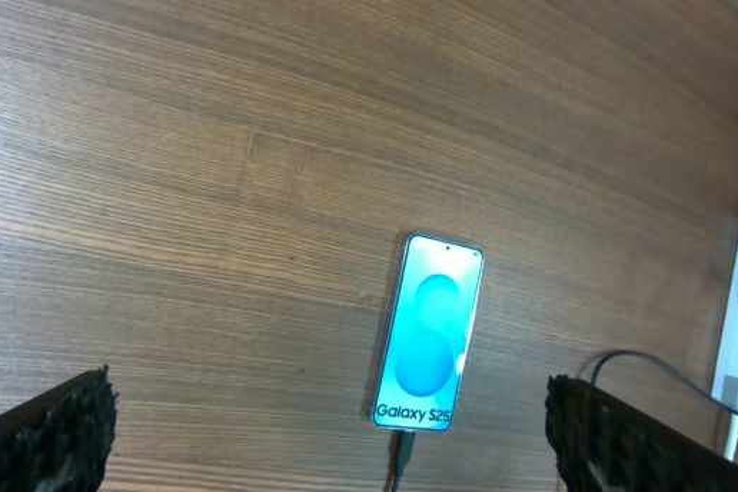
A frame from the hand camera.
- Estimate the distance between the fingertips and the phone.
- 27.1 cm
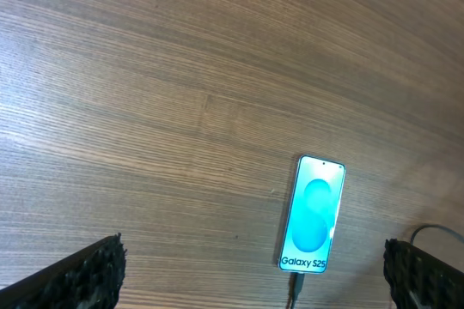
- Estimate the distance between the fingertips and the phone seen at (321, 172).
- 27.6 cm
